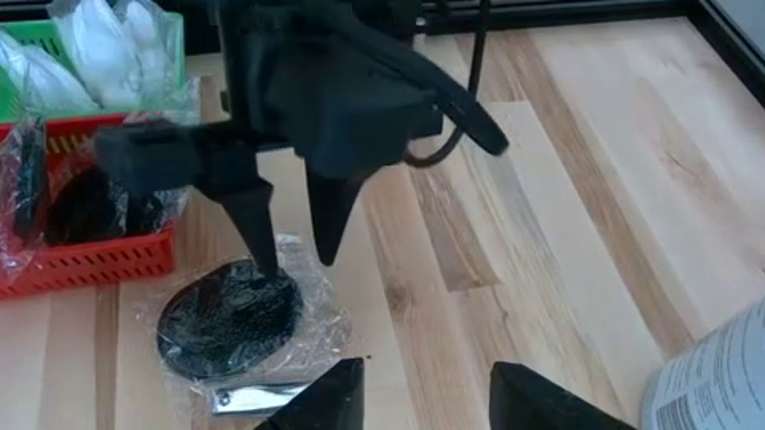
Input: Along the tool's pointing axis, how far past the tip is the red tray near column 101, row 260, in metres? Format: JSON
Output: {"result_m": 0.207}
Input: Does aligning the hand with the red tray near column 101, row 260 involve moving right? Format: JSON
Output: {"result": false}
